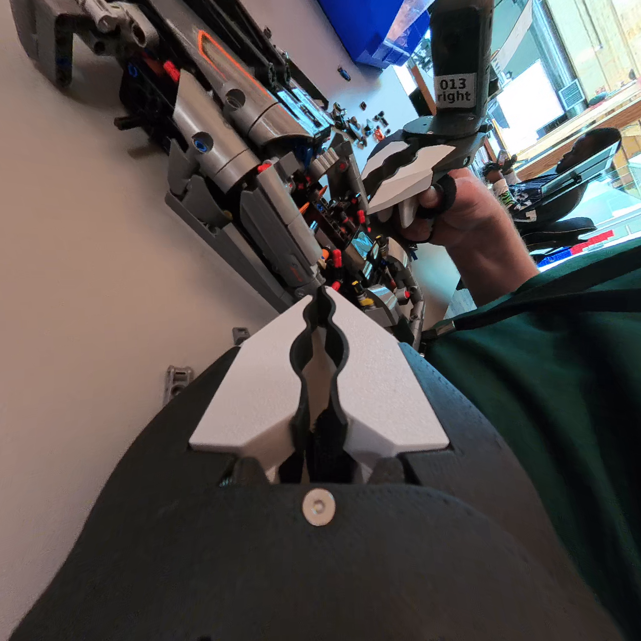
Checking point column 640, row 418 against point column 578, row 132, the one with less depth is point column 640, row 418.
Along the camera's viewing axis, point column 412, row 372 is 8.3 cm out.
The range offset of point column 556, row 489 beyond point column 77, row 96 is 2.6 cm.
